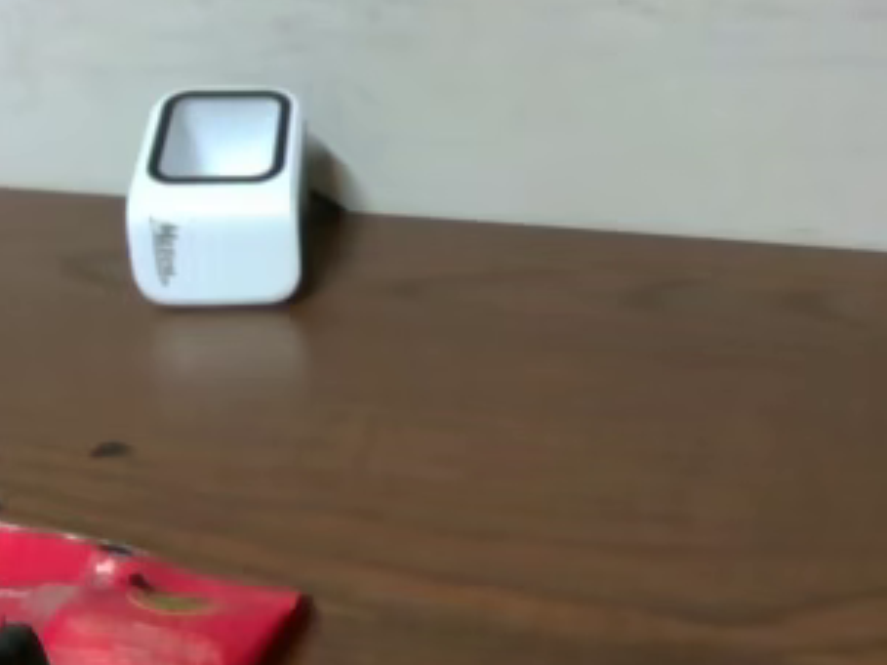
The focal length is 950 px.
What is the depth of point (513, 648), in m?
0.31
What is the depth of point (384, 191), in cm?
61.5
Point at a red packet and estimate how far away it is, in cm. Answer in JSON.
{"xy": [156, 631], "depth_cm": 27.1}
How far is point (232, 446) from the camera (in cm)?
40.2
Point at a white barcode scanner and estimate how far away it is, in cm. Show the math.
Position in the image: (215, 197)
Endpoints: (130, 196), (302, 196)
Apparent size = 302 − 130 = 172 px
True size ≈ 8.6 cm
Depth = focal length × true size / apparent size = 950 × 8.6 / 172 = 47.5 cm
